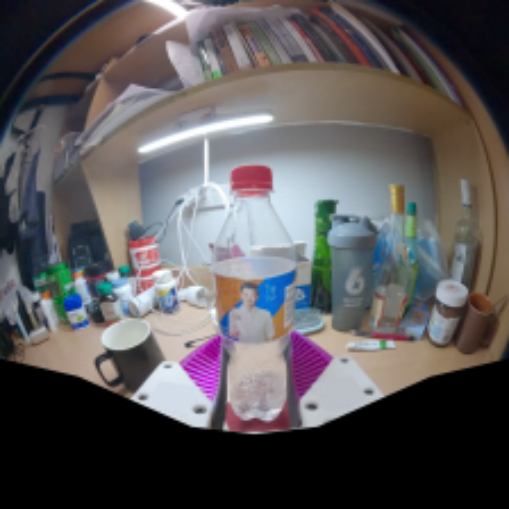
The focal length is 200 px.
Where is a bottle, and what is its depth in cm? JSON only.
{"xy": [253, 255], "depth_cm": 9.2}
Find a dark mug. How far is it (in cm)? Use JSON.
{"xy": [130, 360], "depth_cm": 19.5}
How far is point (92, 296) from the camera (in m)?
0.46
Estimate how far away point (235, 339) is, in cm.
10.4
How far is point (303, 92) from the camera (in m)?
0.26
